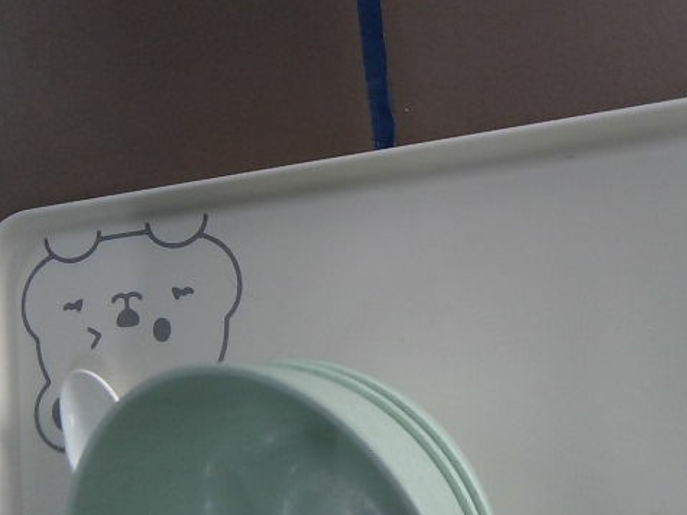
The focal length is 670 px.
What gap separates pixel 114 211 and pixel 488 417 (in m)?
0.19

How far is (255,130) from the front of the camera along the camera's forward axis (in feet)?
0.97

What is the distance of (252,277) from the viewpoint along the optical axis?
0.29 meters

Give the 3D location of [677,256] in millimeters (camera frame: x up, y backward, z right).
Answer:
(0, -240, 122)

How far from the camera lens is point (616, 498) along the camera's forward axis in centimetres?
23.8

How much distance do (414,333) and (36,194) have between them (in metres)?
0.20

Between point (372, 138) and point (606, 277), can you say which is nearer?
point (606, 277)

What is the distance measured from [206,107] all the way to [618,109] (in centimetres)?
17.6

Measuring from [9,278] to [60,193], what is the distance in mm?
47

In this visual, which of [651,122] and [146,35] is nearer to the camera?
[651,122]

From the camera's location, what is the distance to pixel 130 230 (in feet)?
1.01

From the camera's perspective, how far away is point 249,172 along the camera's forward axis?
0.970 ft

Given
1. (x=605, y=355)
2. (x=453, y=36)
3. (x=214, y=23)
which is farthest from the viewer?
(x=214, y=23)

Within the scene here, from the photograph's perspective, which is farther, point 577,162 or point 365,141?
point 365,141

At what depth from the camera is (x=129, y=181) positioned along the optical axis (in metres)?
0.31

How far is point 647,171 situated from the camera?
0.25m

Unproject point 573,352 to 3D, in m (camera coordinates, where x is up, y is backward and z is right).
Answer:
(-0.036, -0.248, 0.086)

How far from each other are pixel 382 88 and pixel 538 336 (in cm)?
12.0

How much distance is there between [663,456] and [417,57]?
0.18 metres

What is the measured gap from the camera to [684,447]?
0.765 ft

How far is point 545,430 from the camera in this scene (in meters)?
0.25

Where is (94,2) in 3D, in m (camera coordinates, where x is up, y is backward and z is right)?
(0.124, -0.329, -0.121)

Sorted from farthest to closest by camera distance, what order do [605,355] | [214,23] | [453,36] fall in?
[214,23] → [453,36] → [605,355]
